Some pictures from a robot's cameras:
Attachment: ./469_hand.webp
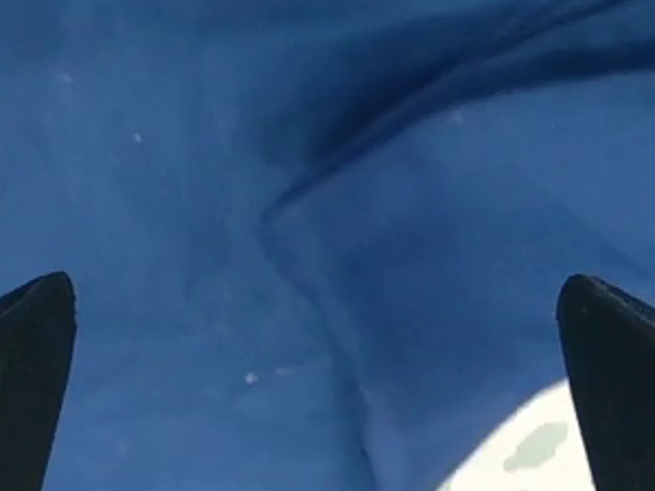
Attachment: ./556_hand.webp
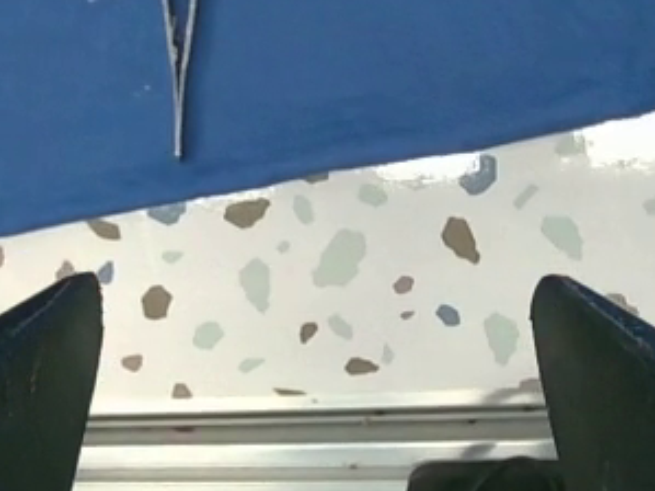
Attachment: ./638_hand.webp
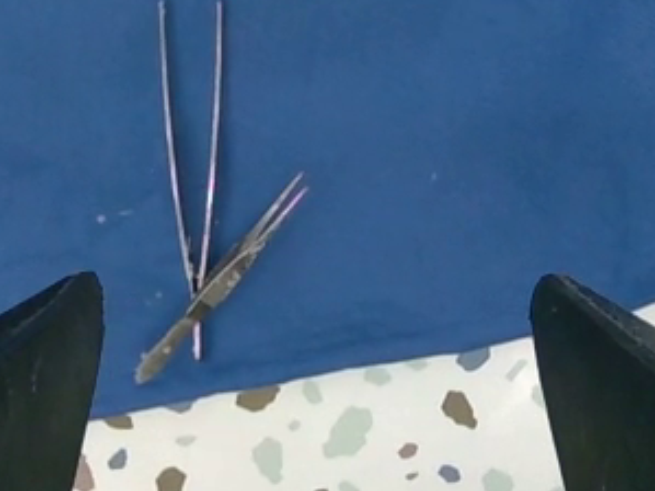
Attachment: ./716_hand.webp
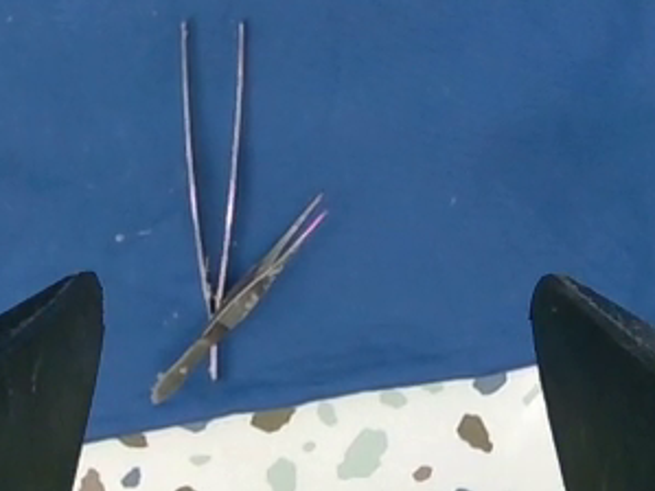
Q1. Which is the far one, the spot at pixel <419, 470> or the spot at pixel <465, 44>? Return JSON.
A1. {"result": "spot at pixel <419, 470>"}

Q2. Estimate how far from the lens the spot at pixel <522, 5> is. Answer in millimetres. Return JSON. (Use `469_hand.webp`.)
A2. {"result_mm": 198}

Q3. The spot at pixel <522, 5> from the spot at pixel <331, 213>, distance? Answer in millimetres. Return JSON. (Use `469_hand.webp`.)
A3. {"result_mm": 72}

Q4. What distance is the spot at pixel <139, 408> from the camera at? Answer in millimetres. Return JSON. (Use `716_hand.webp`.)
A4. {"result_mm": 350}

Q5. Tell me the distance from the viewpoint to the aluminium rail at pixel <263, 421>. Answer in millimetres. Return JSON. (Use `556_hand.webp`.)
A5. {"result_mm": 366}

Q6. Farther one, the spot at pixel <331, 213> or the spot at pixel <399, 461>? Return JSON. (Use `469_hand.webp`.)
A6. {"result": "spot at pixel <399, 461>"}

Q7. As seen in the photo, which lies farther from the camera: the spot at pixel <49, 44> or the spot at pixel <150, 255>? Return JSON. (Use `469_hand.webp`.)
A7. {"result": "spot at pixel <150, 255>"}

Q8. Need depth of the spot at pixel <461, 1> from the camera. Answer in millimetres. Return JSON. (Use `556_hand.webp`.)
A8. {"result_mm": 280}

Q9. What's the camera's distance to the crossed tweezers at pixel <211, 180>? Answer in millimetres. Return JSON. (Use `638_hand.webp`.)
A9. {"result_mm": 314}

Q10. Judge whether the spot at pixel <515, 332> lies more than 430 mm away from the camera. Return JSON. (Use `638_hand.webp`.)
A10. {"result": false}

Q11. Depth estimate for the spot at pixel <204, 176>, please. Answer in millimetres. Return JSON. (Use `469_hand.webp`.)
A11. {"result_mm": 218}

